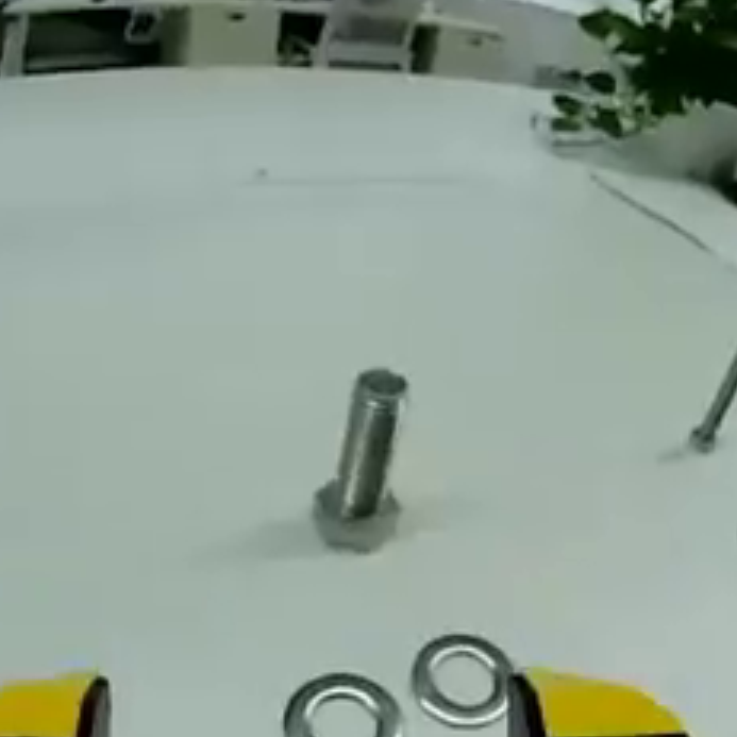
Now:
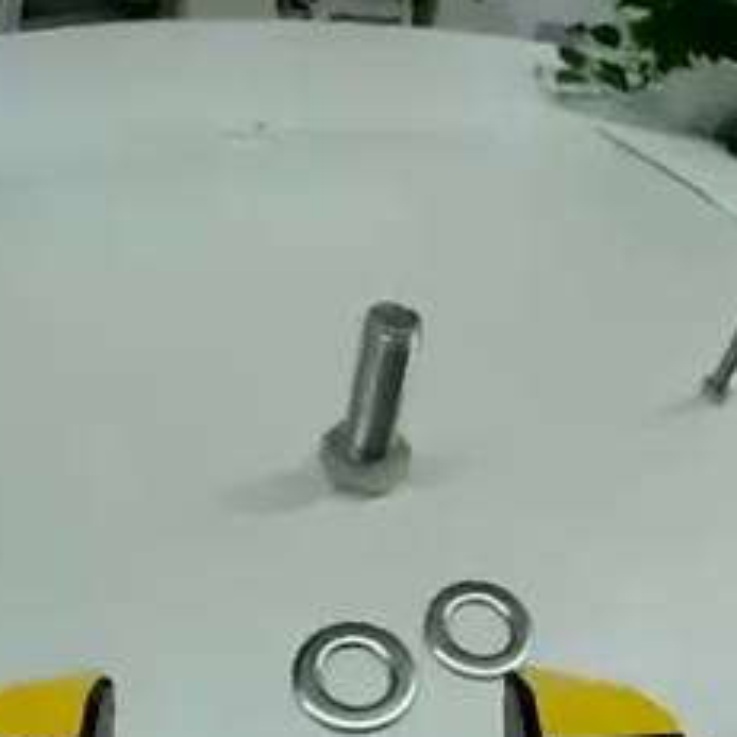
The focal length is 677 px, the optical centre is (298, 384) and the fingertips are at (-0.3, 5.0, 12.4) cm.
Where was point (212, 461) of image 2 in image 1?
[207, 514]
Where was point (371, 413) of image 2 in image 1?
[360, 473]
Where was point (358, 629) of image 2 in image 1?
[346, 680]
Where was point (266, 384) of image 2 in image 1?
[260, 440]
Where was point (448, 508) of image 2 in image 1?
[437, 561]
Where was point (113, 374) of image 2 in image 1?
[112, 427]
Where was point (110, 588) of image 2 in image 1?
[109, 632]
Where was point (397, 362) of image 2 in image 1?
[385, 426]
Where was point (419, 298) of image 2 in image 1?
[409, 360]
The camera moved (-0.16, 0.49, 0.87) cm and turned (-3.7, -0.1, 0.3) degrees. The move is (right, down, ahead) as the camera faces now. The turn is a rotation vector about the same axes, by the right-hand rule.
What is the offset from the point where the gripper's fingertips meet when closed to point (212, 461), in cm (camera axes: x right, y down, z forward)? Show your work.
Same point in image 1: (207, 514)
Lens distortion: small
Without the rotation = (207, 514) rotated by (3.7, 0.1, -0.3) degrees = (210, 470)
Parallax in y = 470 - 461 = 9 px, too small to triangulate
Depth by eye ≈ 25.2 cm
Right of the camera = (x - centre x) · depth / focal length = (212 - 298) · 25.2 / 677 = -3.2 cm
Down from the camera = (y - centre y) · depth / focal length = (461 - 384) · 25.2 / 677 = 2.9 cm
Offset = (right, down, depth) - fingertips = (-3.2, 2.9, 25.2) - (-0.3, 5.0, 12.4) = (-2.9, -2.1, 12.8) cm
Is that point where the fingertips would close? no
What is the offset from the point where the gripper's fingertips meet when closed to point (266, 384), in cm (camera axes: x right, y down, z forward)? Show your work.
Same point in image 1: (260, 440)
Lens distortion: too large to triangulate
Depth by eye ≈ 28.9 cm
Right of the camera = (x - centre x) · depth / focal length = (266 - 298) · 28.9 / 677 = -1.4 cm
Down from the camera = (y - centre y) · depth / focal length = (384 - 384) · 28.9 / 677 = 0.0 cm
Offset = (right, down, depth) - fingertips = (-1.4, 0.0, 28.9) - (-0.3, 5.0, 12.4) = (-1.1, -5.0, 16.5) cm
Is that point where the fingertips would close? no
